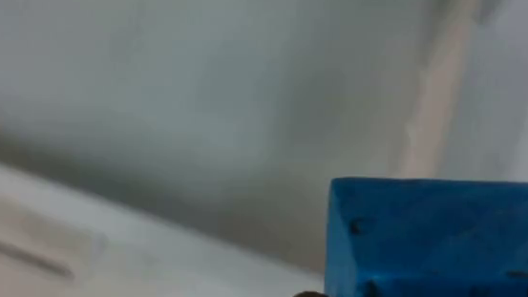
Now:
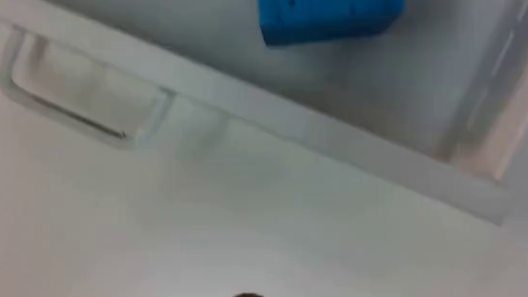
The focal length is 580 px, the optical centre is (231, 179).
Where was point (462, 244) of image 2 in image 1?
out of view
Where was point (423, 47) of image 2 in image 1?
[331, 143]
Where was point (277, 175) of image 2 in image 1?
[209, 271]
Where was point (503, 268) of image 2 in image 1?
out of view
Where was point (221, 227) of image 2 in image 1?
out of view
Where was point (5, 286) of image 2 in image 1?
out of view
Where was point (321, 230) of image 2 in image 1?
out of view
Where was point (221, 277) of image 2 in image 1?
out of view
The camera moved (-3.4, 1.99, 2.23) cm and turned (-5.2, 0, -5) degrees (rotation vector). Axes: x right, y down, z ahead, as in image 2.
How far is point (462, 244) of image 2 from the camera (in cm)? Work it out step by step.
In image 1: out of view, so can't triangulate
Depth: about 25.4 cm
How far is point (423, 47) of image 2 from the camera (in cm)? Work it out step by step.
In image 1: (331, 143)
Lens distortion: small
Corrected for the turn = (331, 143) rotated by (5.2, 0, 5) degrees = (337, 99)
Disparity in x = 337 - 423 = -86 px
Pixels from centre = 337 - 231 = 106 px
Depth = (focal length * move right - pixels from centre * move ahead) / disparity = (580 * (-3.4) - 106 * 2.23) / (-86) = (-1972 - 236.38) / (-86) = -2208.38 / (-86) = 25.7 cm
